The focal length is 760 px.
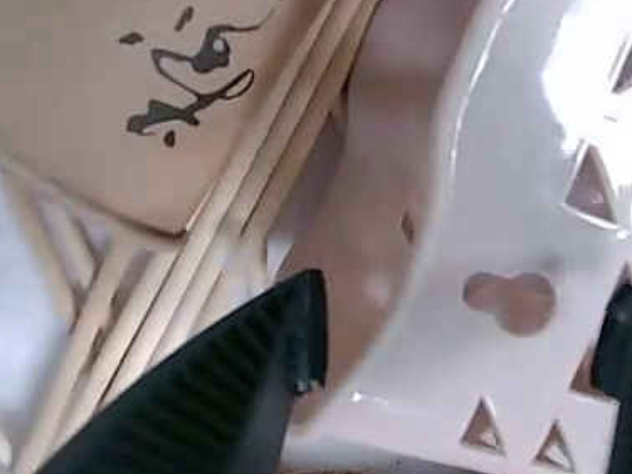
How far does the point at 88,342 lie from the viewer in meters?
0.21

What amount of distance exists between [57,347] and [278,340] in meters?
0.12

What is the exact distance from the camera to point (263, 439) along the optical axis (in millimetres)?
107

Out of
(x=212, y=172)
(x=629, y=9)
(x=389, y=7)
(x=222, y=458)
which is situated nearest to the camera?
(x=222, y=458)

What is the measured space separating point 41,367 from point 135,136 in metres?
0.10

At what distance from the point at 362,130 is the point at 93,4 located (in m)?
0.08

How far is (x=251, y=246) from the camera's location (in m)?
0.21

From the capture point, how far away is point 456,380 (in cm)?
14.5

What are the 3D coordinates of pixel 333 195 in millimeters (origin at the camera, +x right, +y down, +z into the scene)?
(5, -11, 206)

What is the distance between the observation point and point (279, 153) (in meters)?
0.21

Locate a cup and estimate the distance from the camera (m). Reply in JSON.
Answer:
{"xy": [110, 19], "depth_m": 0.134}

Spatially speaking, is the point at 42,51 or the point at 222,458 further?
the point at 42,51

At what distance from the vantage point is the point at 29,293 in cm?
21.1

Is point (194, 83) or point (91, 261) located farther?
point (91, 261)

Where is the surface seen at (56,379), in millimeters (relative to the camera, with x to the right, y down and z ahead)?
(-70, 39, 217)

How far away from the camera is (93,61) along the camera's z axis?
13.5 cm

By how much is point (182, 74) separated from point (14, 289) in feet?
0.33

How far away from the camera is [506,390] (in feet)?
0.48
